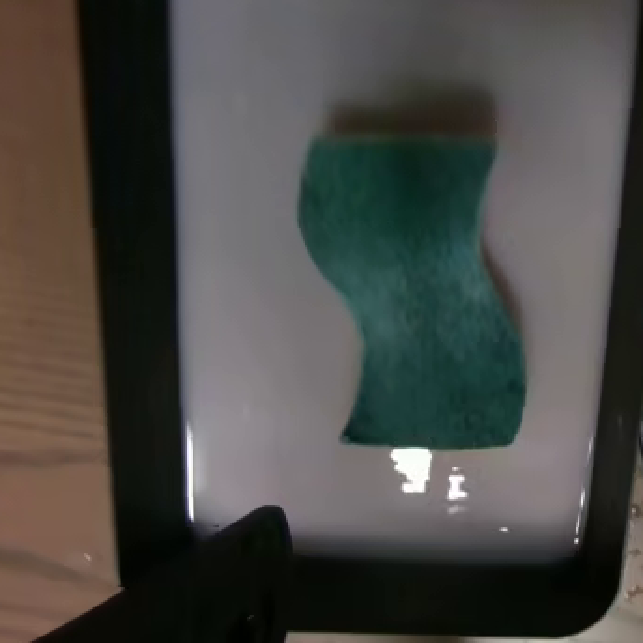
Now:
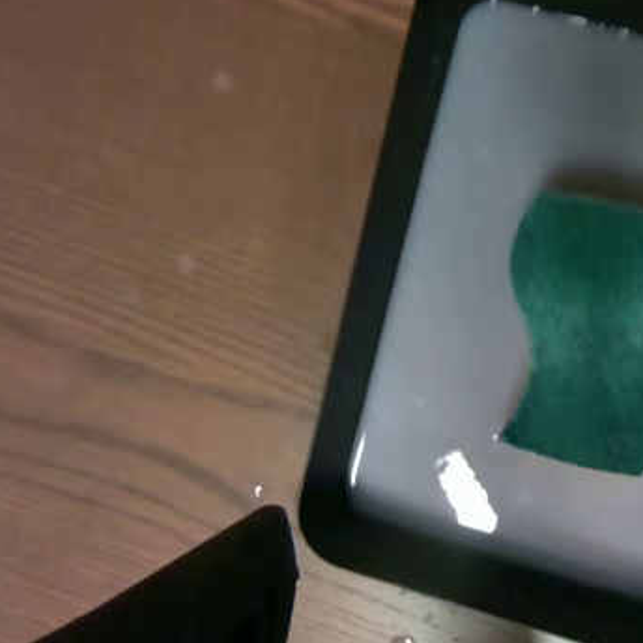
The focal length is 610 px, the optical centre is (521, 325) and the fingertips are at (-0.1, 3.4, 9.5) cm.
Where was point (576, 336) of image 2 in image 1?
[400, 305]
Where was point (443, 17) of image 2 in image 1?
out of view
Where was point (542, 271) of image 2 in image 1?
[342, 237]
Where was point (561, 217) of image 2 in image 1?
[346, 167]
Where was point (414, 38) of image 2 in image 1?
out of view
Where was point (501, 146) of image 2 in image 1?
[261, 90]
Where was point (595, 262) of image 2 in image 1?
[400, 213]
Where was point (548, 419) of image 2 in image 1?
[392, 405]
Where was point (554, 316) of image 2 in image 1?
[370, 287]
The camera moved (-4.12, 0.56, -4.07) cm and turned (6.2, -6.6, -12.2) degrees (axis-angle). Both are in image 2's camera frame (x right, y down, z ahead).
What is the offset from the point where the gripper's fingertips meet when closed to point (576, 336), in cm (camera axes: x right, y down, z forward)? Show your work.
Same point in image 1: (400, 305)
Lens distortion: small
Corrected for the turn = (400, 305) rotated by (-6.2, 6.6, 12.2) degrees = (471, 353)
Shift in x = 471 - 576 = -105 px
Pixels from centre = 471 - 521 = -50 px
Depth = (focal length * move right - pixels from centre * move ahead) / shift = (610 * (-4.12) - (-50) * (-4.07)) / (-105) = (-2513.2 - 203.5) / (-105) = -2716.7 / (-105) = 25.9 cm
Right of the camera = (x - centre x) * depth / focal length = (576 - 521) * 25.9 / 610 = 2.3 cm
Down from the camera = (y - centre y) * depth / focal length = (336 - 325) * 25.9 / 610 = 0.5 cm
From the fingertips = (right, down, depth) - fingertips = (2.3, 0.5, 25.9) - (-0.1, 3.4, 9.5) = (2.4, -2.9, 16.4) cm
Is that point where the fingertips would close? no
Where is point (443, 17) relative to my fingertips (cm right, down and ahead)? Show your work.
Same point in image 1: out of view, so can't triangulate
Depth by eye: about 26.8 cm
Right of the camera: about -3.4 cm
Down from the camera: about -13.7 cm
From the fingertips = (right, down, depth) - fingertips = (-3.4, -13.7, 26.8) - (-0.1, 3.4, 9.5) = (-3.3, -17.1, 17.3) cm
Is that point where the fingertips would close? no
